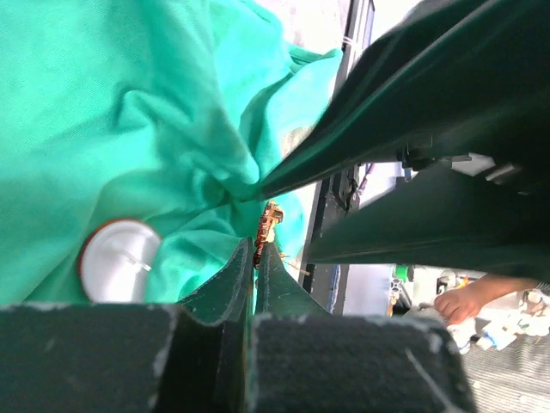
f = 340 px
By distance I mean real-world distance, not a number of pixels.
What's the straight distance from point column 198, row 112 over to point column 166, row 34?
Around 3.5 centimeters, point to point.
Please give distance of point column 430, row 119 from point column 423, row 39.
I'd say 3.4 centimeters.
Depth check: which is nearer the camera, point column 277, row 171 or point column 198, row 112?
That would be point column 277, row 171.
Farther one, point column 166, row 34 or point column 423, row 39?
I think point column 166, row 34.
